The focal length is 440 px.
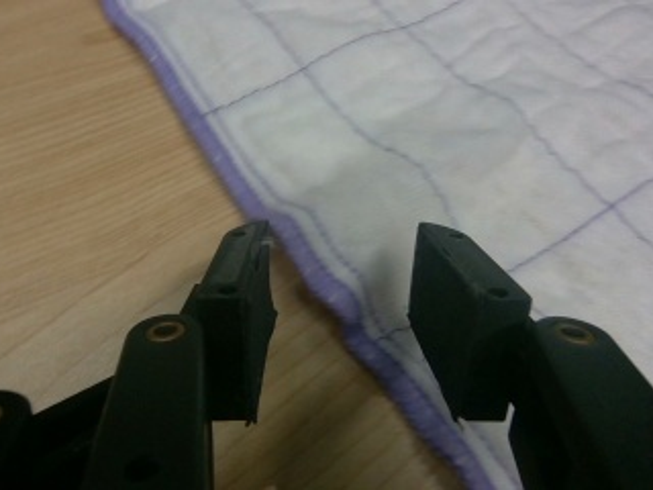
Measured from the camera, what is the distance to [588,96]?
162 millimetres

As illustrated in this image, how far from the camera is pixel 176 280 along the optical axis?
0.116 metres

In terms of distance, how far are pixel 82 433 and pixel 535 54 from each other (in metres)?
0.186

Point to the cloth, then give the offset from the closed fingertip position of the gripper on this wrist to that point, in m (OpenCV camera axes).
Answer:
(482, 123), offset (0.049, -0.048, 0.038)

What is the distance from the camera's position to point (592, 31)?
0.588 ft

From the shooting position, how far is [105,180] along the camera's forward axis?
12.9cm

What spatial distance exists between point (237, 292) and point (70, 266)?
0.232ft

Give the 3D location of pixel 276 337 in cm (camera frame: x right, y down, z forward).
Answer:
(-1.3, 2.3, 11.2)

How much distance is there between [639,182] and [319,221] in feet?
0.339

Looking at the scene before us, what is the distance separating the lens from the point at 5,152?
13.1 cm

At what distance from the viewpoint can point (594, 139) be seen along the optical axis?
152 mm

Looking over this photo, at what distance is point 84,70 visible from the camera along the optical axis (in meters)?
0.149

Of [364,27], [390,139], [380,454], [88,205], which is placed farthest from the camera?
[364,27]

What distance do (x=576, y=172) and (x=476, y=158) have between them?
3.2 cm

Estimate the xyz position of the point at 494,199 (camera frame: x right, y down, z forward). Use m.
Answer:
(0.051, -0.014, 0.137)

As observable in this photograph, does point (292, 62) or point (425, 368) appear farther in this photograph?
point (292, 62)

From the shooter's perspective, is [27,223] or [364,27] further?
[364,27]

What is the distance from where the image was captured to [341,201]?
0.132 m
